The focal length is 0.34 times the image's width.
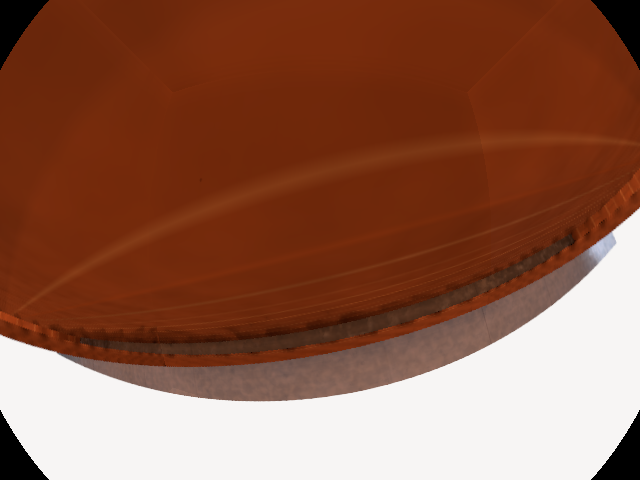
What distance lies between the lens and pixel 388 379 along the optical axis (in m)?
0.909

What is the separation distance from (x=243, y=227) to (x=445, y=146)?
0.135 m

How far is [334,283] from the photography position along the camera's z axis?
30.7cm

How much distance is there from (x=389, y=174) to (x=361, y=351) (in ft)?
3.554

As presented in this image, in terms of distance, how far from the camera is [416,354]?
3.065 ft

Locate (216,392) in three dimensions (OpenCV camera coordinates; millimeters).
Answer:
(-635, 935, 1004)

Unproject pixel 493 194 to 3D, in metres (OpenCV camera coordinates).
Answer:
(0.167, -0.044, 0.160)

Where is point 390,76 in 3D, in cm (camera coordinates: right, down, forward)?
(2.7, -6.3, 6.5)

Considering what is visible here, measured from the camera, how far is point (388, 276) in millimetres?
338

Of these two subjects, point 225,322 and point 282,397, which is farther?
point 282,397

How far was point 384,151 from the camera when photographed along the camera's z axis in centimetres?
10.2

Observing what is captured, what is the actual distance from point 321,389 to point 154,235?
1.139 metres

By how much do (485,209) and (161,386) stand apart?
1947 mm

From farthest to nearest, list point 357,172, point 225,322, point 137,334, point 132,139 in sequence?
point 137,334, point 225,322, point 357,172, point 132,139

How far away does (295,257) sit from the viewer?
0.199 m

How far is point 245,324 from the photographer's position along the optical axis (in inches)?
21.57

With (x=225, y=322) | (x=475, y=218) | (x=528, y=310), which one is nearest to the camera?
(x=475, y=218)

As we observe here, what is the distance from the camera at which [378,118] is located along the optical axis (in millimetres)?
83

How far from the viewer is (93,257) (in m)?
0.122

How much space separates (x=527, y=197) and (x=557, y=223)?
50.7cm

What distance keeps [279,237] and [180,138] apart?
10.2 centimetres

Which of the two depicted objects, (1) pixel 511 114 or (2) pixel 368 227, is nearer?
(1) pixel 511 114
